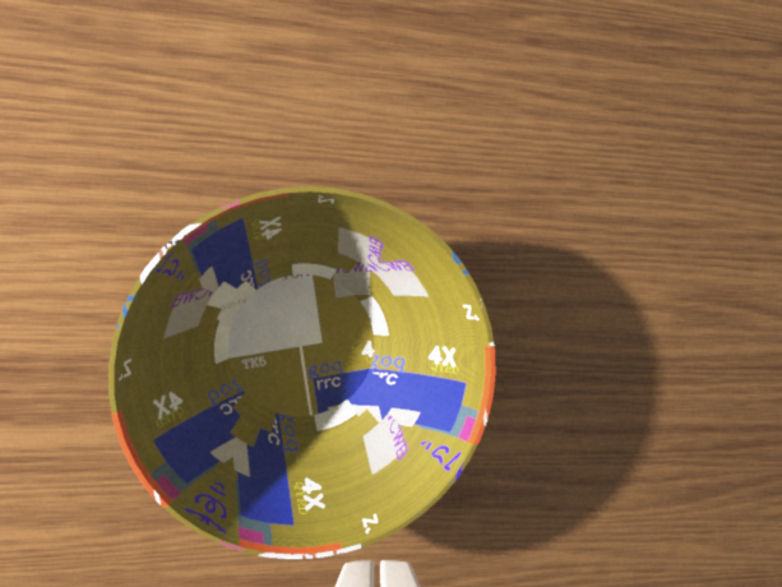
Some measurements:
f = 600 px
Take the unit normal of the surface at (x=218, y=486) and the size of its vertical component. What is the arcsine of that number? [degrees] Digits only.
31
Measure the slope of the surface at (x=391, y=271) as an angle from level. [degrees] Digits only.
54
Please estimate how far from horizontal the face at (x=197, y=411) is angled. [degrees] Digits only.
53
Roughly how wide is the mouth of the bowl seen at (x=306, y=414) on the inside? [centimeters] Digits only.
12
